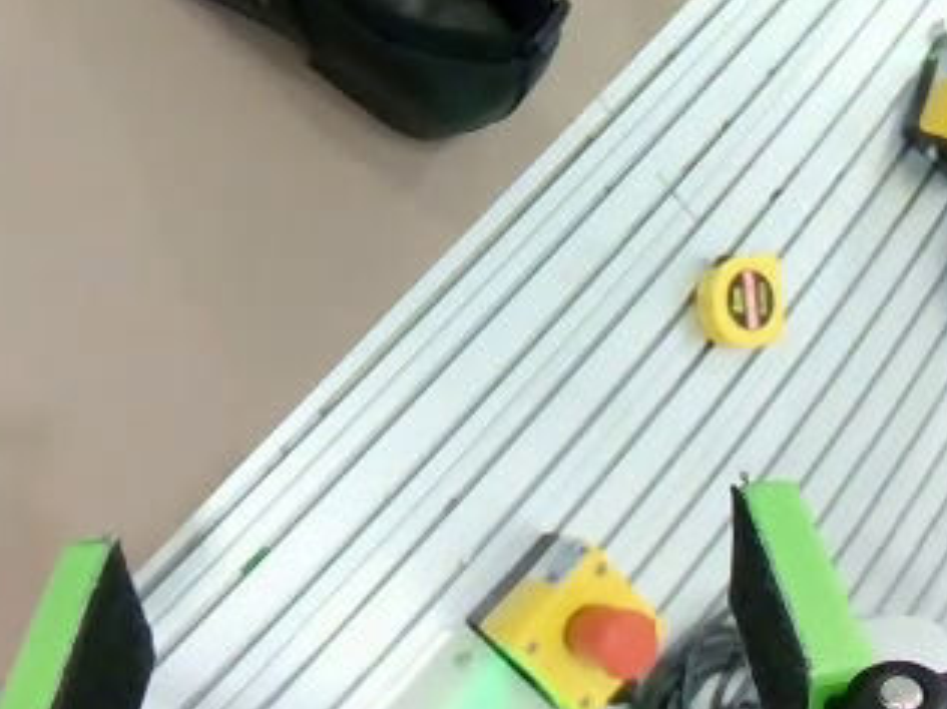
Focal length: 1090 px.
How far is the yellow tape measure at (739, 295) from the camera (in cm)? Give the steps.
Real size ≈ 5.9 cm
Edge pixels: (739, 253), (739, 346)
Size in pixels = 346 - 253 = 93 px
Distance = focal length × real size / size in pixels = 1090 × 5.9 / 93 = 69.2 cm
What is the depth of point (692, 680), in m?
0.624
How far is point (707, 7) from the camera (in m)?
0.718
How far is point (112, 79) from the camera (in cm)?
43.0
